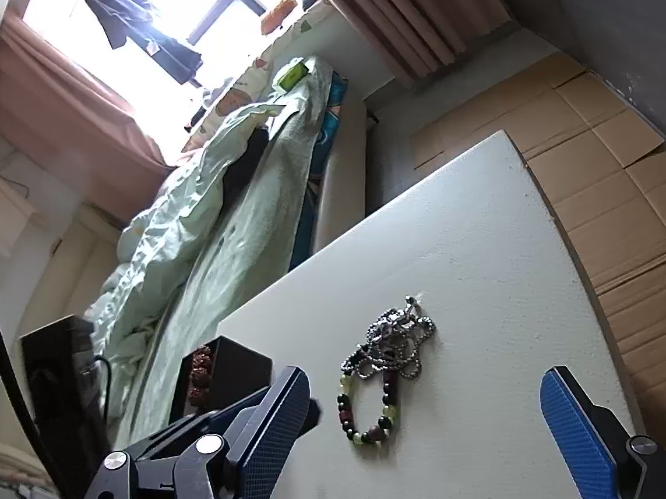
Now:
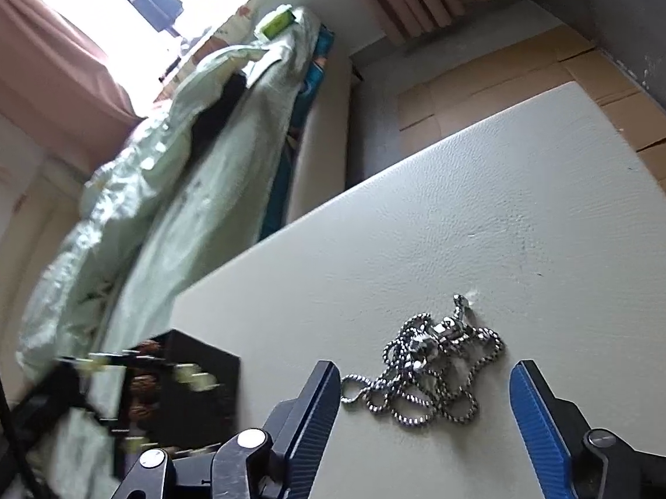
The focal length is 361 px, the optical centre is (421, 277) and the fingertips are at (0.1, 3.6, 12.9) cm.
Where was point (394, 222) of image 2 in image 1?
[378, 252]
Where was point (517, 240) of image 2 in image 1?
[449, 258]
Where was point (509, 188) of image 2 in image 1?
[451, 219]
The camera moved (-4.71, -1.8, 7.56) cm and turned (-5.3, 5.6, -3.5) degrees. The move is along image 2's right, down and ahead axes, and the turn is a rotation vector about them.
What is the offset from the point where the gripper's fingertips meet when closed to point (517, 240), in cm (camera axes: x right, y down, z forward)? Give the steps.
Same point in image 1: (449, 258)
Lens distortion: small
Without the rotation = (449, 258) rotated by (5.3, -5.6, 3.5) degrees = (416, 225)
Parallax in x = 416 - 517 = -101 px
Pixels from centre = 416 - 421 = -5 px
Depth = (focal length · move right - pixels from centre · move ahead) / parallax = (361 · (-4.71) - (-5) · 7.56) / (-101) = (-1700.31 - (-37.8)) / (-101) = -1662.51 / (-101) = 16.5 cm
Right of the camera = (x - centre x) · depth / focal length = (517 - 421) · 16.5 / 361 = 4.4 cm
Down from the camera = (y - centre y) · depth / focal length = (240 - 277) · 16.5 / 361 = -1.7 cm
From the fingertips = (right, down, depth) - fingertips = (4.4, -1.7, 16.5) - (0.1, 3.6, 12.9) = (4.3, -5.3, 3.6) cm
Between the fingers? no
